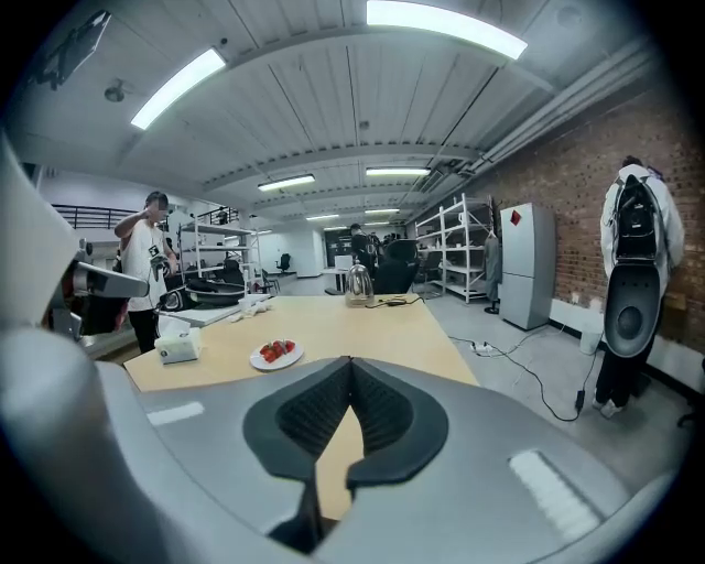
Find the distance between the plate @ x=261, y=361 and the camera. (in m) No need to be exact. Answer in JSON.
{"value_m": 0.4}

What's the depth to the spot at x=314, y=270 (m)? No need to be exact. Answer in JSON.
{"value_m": 5.1}

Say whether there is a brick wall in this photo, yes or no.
Yes, there is a brick wall on the right side.

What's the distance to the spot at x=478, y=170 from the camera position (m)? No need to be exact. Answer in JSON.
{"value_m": 2.3}

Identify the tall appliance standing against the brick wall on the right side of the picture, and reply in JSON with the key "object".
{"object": "refrigerator"}

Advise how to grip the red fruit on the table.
Gently, with light pressure to avoid bruising.

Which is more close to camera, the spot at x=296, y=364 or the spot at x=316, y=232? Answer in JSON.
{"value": "spot at x=296, y=364"}

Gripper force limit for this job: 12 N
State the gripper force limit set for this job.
12 N

